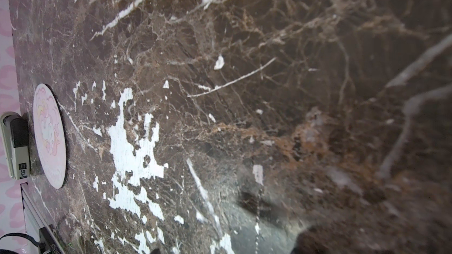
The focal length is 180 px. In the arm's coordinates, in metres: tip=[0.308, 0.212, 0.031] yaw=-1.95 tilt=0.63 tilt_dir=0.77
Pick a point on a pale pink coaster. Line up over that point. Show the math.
Pale pink coaster: pixel (48, 127)
Where the gripper would land: (252, 217)
Error right in the picture ~ -0.395 m
Error up in the picture ~ 0.015 m
Picture right, in the arm's axes = (cos(yaw), sin(yaw)) = (cos(-1.95), sin(-1.95)) = (-0.370, -0.929)
Picture up, in the arm's axes = (-sin(yaw), cos(yaw)) = (0.929, -0.370)
Move = error right * picture right + error up * picture up = -0.395 * (-0.370, -0.929) + 0.015 * (0.929, -0.370) = (0.160, 0.361) m
Target = tip + move = (0.308, 0.212) + (0.160, 0.361) = (0.468, 0.573) m
Length of the move = sqrt(0.160**2 + 0.361**2) = 0.395 m
Lined up to begin with (within 0.02 m)? 0.395 >= 0.02, so no
